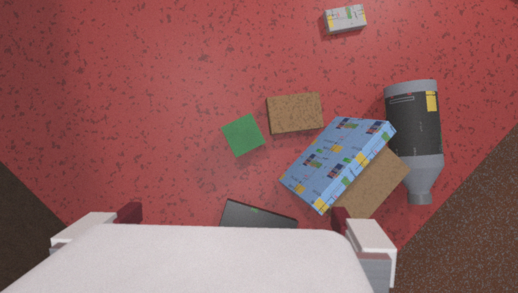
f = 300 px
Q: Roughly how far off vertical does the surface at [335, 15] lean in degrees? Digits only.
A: 90
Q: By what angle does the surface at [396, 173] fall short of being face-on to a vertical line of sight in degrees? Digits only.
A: 0
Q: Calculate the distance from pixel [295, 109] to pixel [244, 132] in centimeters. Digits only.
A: 8.1
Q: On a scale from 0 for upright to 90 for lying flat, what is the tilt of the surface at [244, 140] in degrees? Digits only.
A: 90
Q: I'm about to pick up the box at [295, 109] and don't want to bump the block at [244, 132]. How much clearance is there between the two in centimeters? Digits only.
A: 1.5
